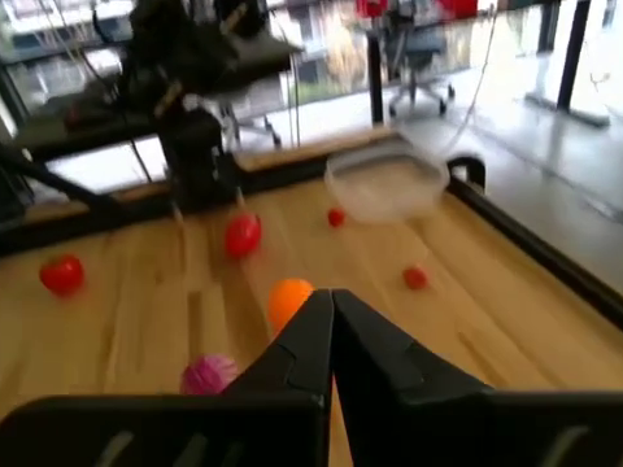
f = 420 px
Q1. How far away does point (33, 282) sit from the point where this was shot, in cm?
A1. Point (33, 282) sits about 59.8 centimetres away.

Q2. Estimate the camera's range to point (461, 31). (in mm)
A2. The depth is 3401 millimetres.

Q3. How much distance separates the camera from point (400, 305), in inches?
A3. Maybe 18.3 inches.

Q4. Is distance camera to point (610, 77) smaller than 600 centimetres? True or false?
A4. true

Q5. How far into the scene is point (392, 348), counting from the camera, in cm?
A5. About 7.4 centimetres.

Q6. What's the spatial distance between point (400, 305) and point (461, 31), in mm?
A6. Close to 3555 millimetres.

